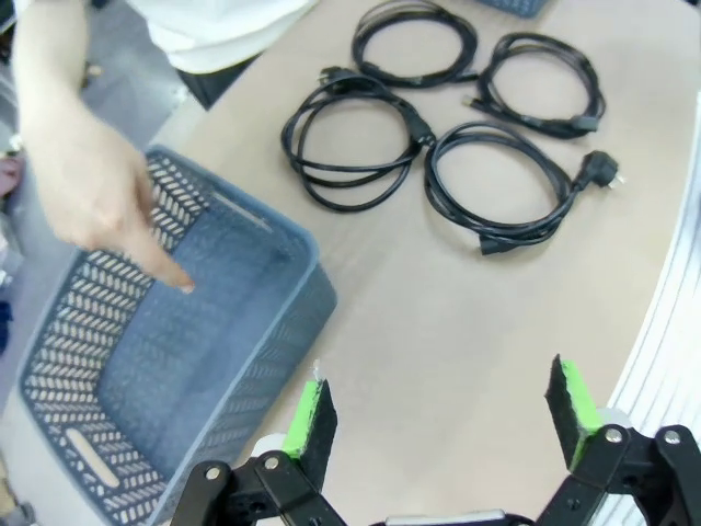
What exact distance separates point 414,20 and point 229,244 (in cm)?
40.9

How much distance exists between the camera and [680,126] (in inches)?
15.02

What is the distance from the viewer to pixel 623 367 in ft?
1.07

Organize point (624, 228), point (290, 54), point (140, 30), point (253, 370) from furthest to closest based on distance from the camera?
point (140, 30)
point (290, 54)
point (624, 228)
point (253, 370)

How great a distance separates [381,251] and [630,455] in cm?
34.0

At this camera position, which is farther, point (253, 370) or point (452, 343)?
point (452, 343)

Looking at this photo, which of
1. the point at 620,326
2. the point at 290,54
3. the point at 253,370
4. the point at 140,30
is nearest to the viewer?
the point at 253,370

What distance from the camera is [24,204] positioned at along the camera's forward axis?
6.335ft

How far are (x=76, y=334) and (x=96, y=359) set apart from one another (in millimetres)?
56

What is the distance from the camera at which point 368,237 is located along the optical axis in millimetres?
411

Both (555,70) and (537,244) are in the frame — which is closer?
(537,244)

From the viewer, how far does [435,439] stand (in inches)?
13.53

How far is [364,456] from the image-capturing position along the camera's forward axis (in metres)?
0.35

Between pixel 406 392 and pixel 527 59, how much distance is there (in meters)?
0.44

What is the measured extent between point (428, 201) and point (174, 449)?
0.39 metres

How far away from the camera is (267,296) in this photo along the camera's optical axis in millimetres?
406

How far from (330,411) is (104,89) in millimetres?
2826

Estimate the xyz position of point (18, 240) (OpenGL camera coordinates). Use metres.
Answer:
(-2.089, 0.180, -1.847)

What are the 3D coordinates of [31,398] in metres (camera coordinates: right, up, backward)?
(-0.341, -0.137, -0.306)

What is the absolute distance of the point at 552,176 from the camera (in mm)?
380

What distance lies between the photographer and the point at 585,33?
44.6cm

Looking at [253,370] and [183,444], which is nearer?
[253,370]

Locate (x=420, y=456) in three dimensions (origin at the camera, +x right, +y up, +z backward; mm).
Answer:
(63, -175, -341)
